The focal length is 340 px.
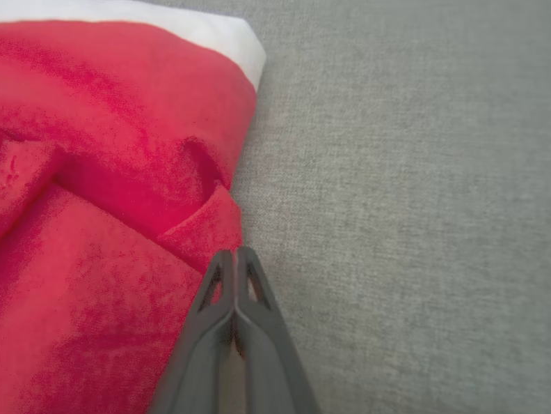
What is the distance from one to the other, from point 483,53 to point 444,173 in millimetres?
48

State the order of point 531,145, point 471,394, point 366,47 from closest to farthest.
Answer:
point 471,394, point 531,145, point 366,47

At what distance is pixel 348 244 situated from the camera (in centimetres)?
11.2

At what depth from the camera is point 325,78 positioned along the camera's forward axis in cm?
13.9

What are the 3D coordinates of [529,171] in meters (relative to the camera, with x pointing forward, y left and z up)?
(0.108, -0.073, 0.010)

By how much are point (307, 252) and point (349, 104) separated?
58mm

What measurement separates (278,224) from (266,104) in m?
0.051

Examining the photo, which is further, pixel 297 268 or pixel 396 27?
pixel 396 27

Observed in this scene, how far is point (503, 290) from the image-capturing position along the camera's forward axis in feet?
0.320

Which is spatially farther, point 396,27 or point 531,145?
point 396,27

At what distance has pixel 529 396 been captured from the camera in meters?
0.088

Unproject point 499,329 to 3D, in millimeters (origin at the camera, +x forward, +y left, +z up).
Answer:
(94, -58, -32)

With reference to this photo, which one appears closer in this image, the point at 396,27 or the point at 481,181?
the point at 481,181

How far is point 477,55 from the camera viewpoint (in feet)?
0.419

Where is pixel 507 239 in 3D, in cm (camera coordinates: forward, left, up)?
(10.2, -6.4, -0.9)

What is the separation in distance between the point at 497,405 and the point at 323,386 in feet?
0.140

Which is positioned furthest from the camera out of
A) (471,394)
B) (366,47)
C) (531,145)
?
(366,47)

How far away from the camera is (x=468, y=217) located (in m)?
0.107

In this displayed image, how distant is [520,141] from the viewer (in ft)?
0.368

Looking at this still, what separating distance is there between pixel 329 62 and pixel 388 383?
0.379 feet

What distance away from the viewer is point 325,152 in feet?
0.414

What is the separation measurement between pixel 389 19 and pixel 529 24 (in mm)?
46

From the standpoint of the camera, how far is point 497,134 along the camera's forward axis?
11.5 cm
